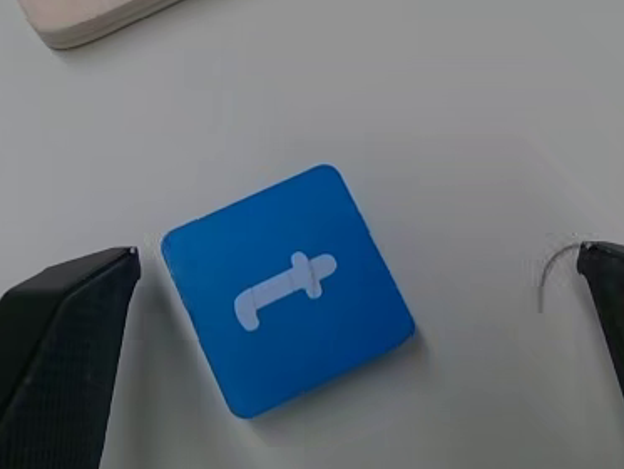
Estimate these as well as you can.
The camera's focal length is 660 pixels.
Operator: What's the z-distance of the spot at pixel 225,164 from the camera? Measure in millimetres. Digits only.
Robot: 118
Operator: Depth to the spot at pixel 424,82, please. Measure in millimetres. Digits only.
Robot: 126
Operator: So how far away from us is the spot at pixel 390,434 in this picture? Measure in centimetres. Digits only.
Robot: 10.8
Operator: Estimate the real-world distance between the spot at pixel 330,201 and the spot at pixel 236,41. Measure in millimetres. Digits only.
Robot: 40
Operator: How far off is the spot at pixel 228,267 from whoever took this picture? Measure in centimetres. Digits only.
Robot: 10.4
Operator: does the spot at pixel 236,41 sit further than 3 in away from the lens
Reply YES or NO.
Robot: YES
